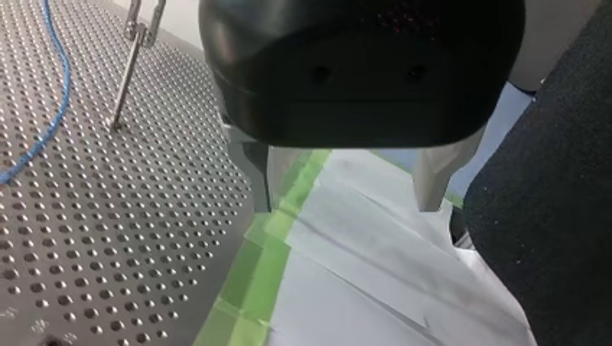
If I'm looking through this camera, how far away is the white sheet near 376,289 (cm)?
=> 50.5 cm
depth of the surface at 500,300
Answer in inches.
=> 25.5 in
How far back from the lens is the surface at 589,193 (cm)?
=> 60.8 cm
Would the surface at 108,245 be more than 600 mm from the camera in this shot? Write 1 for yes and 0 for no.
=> 0
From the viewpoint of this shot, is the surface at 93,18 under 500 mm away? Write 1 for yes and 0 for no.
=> 0
